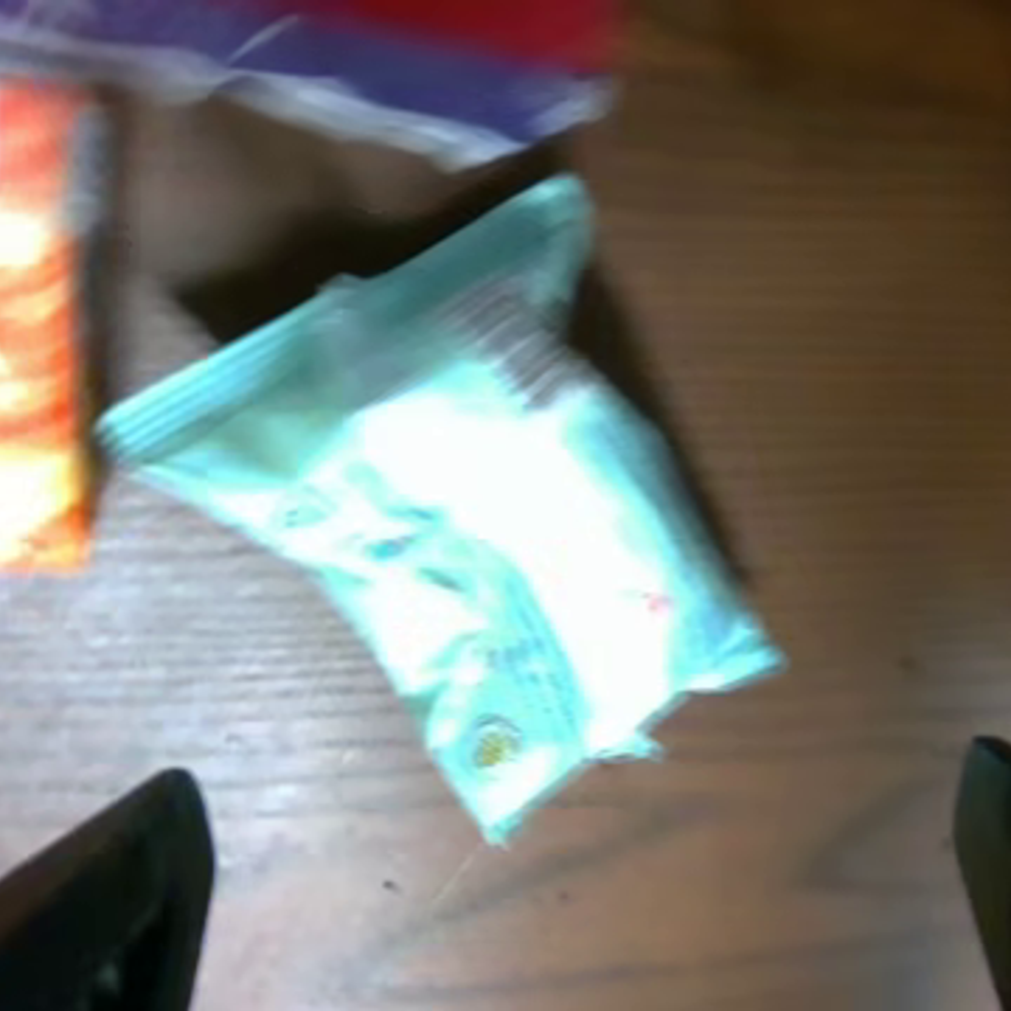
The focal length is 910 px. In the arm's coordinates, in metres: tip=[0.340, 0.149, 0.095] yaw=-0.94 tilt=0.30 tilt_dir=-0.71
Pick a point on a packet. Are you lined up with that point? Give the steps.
Packet: at (394, 433)
Spot straight below the gripper: (435, 551)
Offset right in the image ≈ -0.006 m
Offset up in the image ≈ 0.023 m
Image right, in the arm's axes = (cos(yaw), sin(yaw)) = (cos(-0.94), sin(-0.94)) = (0.590, -0.808)
Image up, in the arm's axes = (-sin(yaw), cos(yaw)) = (0.808, 0.590)
Move = offset right * image right + offset up * image up = -0.006 * (0.590, -0.808) + 0.023 * (0.808, 0.590) = (0.015, 0.018) m
Goal = tip + move = (0.340, 0.149) + (0.015, 0.018) = (0.355, 0.167) m
Length of the move = sqrt(0.015^2 + 0.018^2) = 0.023 m
Lined up (within 0.02 m)? 0.023 >= 0.02, so no
